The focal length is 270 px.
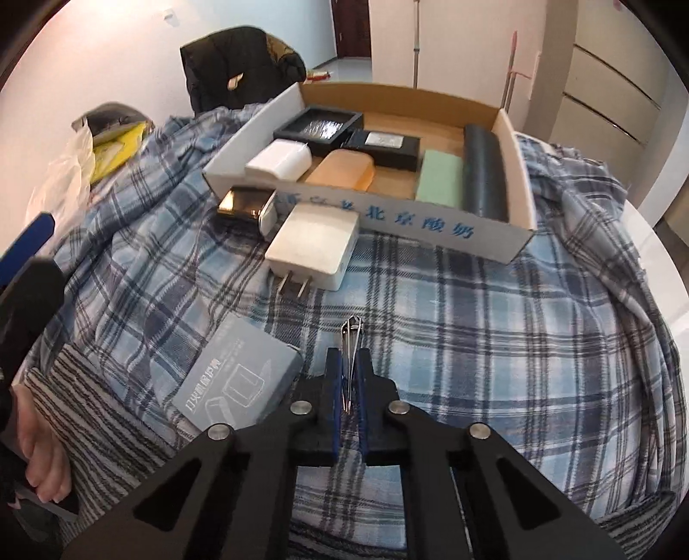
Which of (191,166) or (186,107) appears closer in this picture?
(191,166)

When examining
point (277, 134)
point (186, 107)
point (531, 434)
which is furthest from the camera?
point (186, 107)

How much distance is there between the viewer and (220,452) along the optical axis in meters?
0.06

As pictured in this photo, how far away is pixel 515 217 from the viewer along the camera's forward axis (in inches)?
5.88

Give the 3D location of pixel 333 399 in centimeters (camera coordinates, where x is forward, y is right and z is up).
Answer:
(8.6, -0.3, -3.9)

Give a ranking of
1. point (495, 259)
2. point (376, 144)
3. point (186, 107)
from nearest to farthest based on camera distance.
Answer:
point (495, 259) < point (376, 144) < point (186, 107)

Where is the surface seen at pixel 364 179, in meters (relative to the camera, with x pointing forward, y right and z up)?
(0.184, 0.015, 0.080)

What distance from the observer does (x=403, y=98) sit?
0.749ft

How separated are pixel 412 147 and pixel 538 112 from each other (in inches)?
52.32

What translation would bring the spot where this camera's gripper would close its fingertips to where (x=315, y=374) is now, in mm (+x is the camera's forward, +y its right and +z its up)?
(3, -16, -9)

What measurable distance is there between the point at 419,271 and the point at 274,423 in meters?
0.12

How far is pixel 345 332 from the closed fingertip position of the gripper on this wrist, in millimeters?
19

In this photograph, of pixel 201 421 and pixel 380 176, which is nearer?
pixel 201 421

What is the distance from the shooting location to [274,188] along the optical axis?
0.538ft

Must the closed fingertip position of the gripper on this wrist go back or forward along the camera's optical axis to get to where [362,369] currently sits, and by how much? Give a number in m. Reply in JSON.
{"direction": "back", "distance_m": 0.024}

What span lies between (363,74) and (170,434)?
346.5cm

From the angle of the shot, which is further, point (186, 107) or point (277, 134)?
point (186, 107)

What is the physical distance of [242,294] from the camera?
15.9cm

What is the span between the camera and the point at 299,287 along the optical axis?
0.16 m

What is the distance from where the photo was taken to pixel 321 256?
147 millimetres

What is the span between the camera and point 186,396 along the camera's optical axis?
0.364 feet

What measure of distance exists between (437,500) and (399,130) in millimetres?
287

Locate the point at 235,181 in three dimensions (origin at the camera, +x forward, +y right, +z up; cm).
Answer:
(17.1, -7.8, 7.8)

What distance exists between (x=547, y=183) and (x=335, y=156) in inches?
7.53

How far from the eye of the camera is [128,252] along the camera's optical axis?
195 mm

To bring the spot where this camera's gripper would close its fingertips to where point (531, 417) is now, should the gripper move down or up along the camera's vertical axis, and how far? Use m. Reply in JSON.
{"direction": "down", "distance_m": 0.037}

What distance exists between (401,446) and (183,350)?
143 mm
